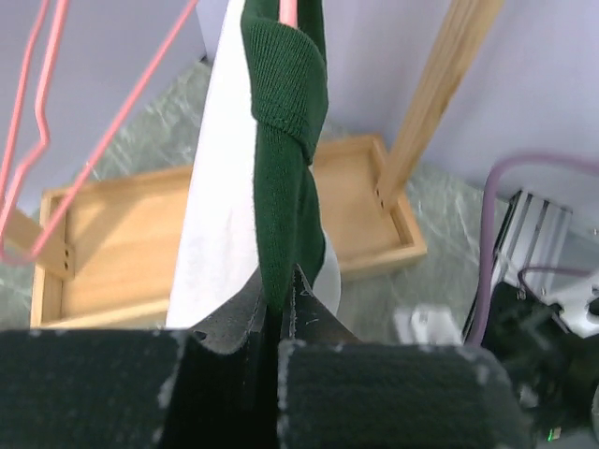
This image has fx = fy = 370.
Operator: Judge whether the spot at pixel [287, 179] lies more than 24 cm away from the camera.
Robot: nope
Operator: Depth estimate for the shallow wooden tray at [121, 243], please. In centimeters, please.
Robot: 59.3
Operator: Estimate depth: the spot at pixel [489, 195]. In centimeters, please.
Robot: 65.9
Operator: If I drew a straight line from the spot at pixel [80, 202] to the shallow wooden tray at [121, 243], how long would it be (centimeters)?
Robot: 10.4
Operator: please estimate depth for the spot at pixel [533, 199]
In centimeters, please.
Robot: 65.5
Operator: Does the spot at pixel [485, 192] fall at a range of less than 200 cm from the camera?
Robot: yep
